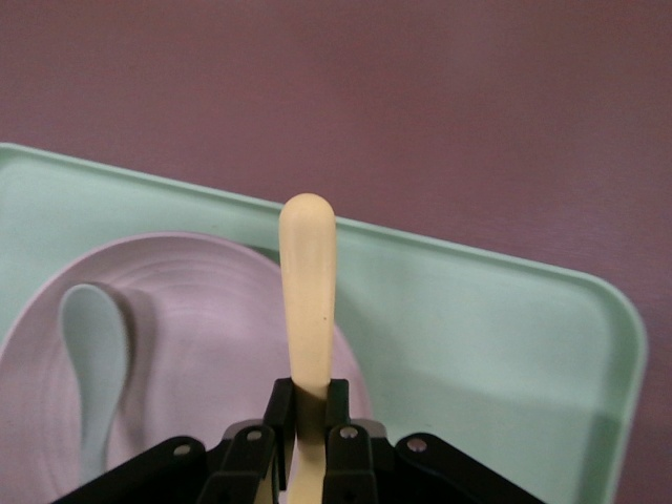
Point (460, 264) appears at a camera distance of 204 mm.
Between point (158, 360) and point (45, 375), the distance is 60 mm.
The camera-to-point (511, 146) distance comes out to 206 mm.
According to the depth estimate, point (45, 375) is 214 mm from the camera.
